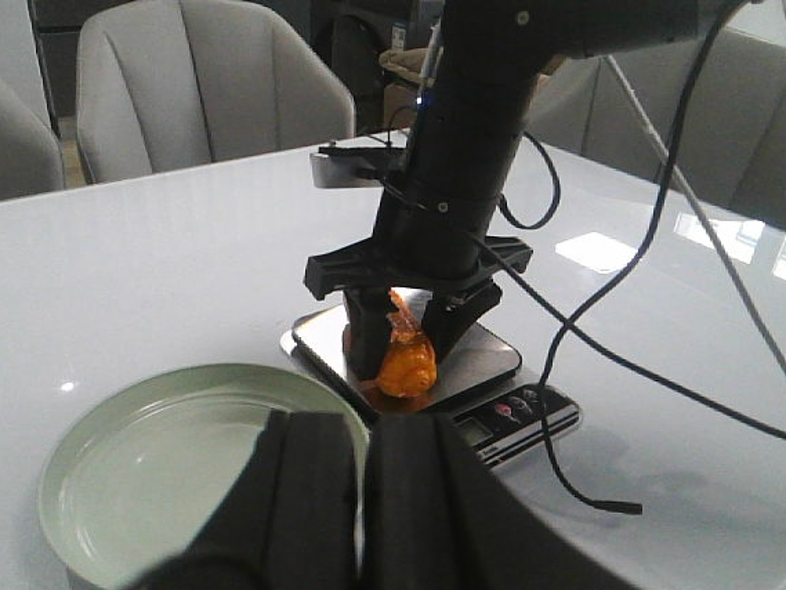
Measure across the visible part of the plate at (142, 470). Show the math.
Physical size ≈ 19.0 cm
Edge pixels: (43, 527), (327, 388)
Apparent size = √((327 − 43)² + (527 − 388)²) = 316 px
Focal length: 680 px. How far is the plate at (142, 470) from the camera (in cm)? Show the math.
Distance = focal length × physical size ÷ apparent size = 680 × 19.0 ÷ 316 = 40.9 cm
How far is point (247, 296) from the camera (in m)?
0.64
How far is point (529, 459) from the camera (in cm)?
46.8
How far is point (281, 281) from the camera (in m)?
0.67
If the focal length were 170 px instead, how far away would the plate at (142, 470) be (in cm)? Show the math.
Distance = focal length × physical size ÷ apparent size = 170 × 19.0 ÷ 316 = 10.2 cm
